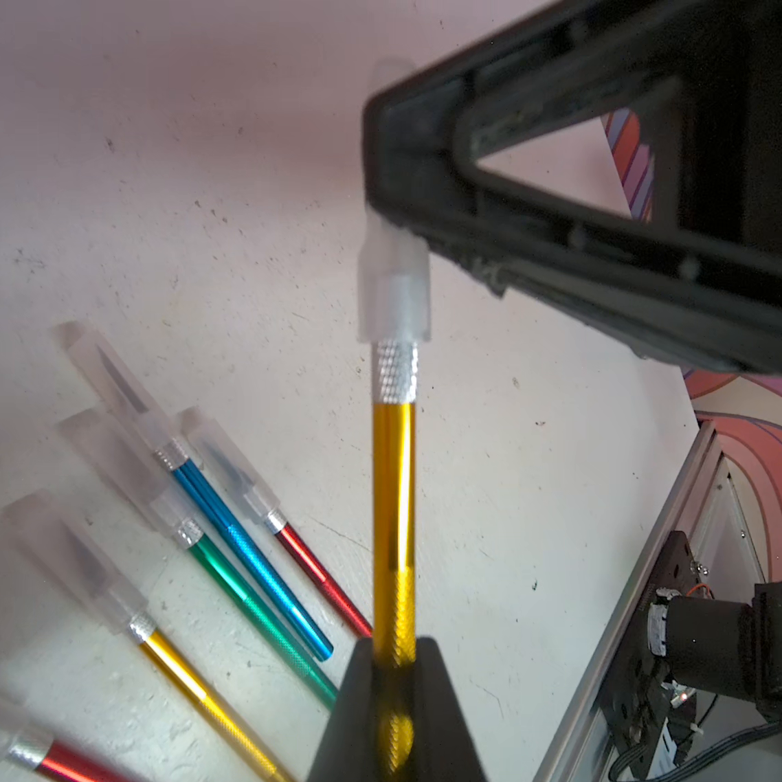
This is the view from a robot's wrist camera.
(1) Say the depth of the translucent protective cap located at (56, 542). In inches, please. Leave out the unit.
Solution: 5.4
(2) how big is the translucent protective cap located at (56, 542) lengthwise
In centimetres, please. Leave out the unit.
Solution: 4.8
